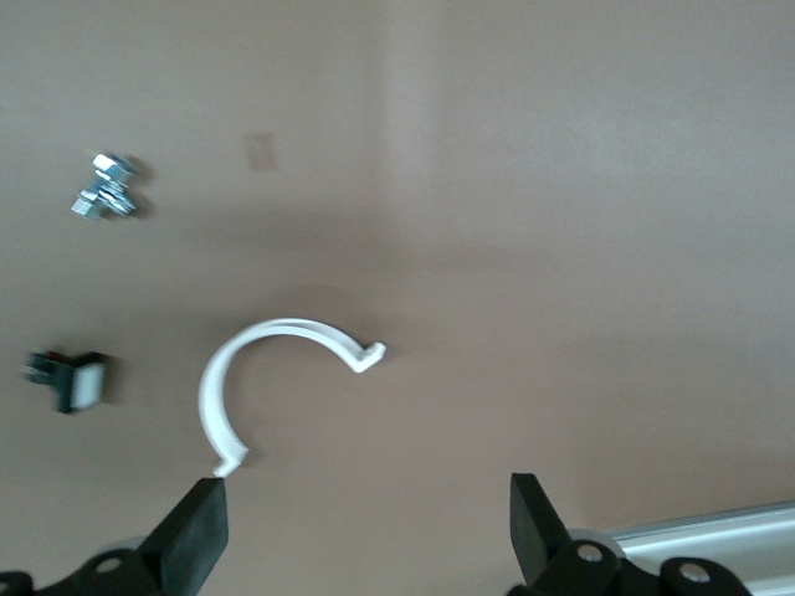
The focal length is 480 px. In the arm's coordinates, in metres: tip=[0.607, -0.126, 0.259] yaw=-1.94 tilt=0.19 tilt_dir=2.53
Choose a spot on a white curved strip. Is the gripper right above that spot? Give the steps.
White curved strip: at (357, 356)
Spot straight below the gripper: (403, 291)
Gap right in the picture ≈ -0.041 m
Gap up in the picture ≈ -0.053 m
Picture right, in the arm's axes = (cos(yaw), sin(yaw)) = (cos(-1.94), sin(-1.94)) = (-0.361, -0.933)
Picture up, in the arm's axes = (-sin(yaw), cos(yaw)) = (0.933, -0.361)
Move = gap right × picture right + gap up × picture up = -0.041 × (-0.361, -0.933) + (-0.053) × (0.933, -0.361) = (-0.035, 0.057) m
Goal = tip + move = (0.607, -0.126) + (-0.035, 0.057) = (0.572, -0.069) m
Distance to move = √((-0.035)² + 0.057²) = 0.067 m
Lined up (within 0.02 m)? 0.067 ≥ 0.02, so no
